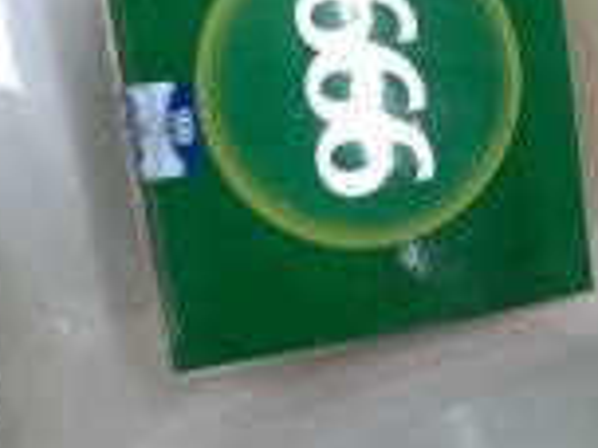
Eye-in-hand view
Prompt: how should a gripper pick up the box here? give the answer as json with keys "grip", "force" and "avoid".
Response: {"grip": "hold it by two opposite sides", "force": "gentle", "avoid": "squeezing hard enough to dent it or scraping the sticker on its edge"}

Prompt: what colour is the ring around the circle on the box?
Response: it's a yellowish green.

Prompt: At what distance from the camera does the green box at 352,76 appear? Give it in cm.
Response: Approx. 13.9 cm.

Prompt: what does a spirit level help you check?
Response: it shows whether a surface is level or plumb.

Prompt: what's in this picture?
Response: a box with a ringed circle and white number-like characters on its face is lying on a pale, slightly shiny surface, partly cut off at the top.

